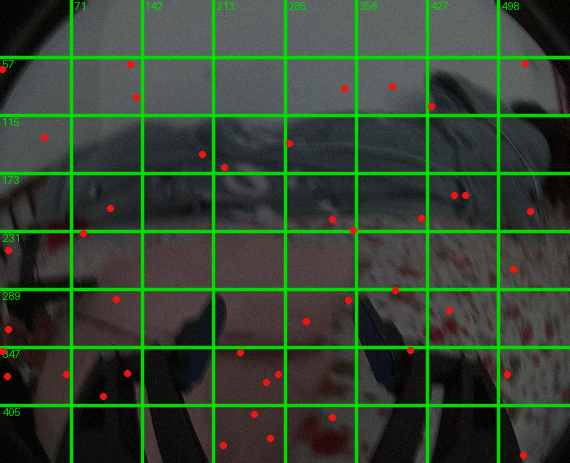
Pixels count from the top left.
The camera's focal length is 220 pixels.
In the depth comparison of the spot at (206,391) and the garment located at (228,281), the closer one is the spot at (206,391).
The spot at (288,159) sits 41.1 cm from the camera.
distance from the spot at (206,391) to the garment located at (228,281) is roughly 14.9 cm
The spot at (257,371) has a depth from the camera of 15.3 cm.
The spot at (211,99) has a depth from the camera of 65.0 cm.
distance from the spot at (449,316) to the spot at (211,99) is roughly 89.0 cm
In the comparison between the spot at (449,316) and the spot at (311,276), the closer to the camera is the spot at (449,316).
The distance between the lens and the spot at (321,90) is 58.7 cm.
